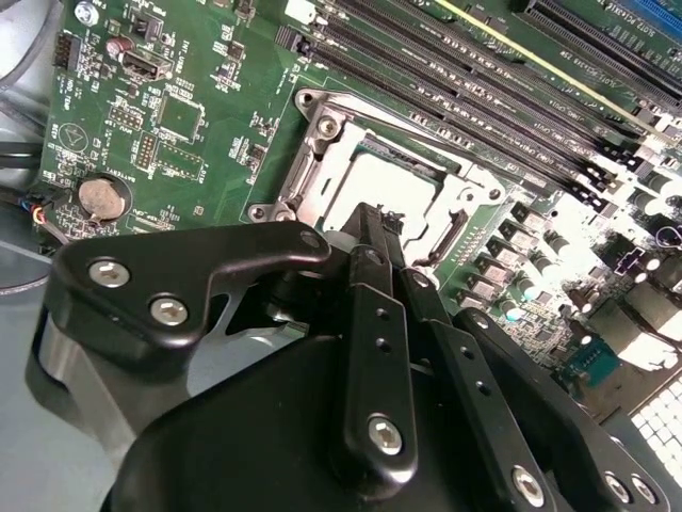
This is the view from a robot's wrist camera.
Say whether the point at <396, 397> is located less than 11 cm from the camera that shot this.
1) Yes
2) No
1

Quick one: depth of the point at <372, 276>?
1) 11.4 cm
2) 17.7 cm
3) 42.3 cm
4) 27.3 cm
1

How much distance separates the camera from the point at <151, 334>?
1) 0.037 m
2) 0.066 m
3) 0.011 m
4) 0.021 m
2

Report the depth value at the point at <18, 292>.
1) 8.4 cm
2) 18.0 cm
2

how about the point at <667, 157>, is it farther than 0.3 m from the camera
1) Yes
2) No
2

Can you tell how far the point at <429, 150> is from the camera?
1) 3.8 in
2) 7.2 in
2

